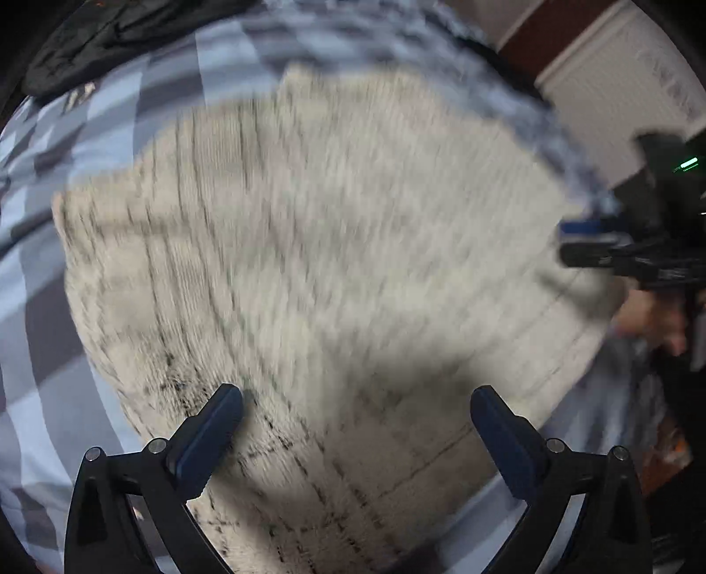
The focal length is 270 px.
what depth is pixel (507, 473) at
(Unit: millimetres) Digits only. 68
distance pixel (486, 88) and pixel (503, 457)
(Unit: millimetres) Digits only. 677
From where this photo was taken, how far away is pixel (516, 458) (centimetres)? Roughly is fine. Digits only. 6
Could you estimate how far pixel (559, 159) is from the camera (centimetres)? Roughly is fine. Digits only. 41
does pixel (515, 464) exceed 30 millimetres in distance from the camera yes
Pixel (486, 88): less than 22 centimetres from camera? no
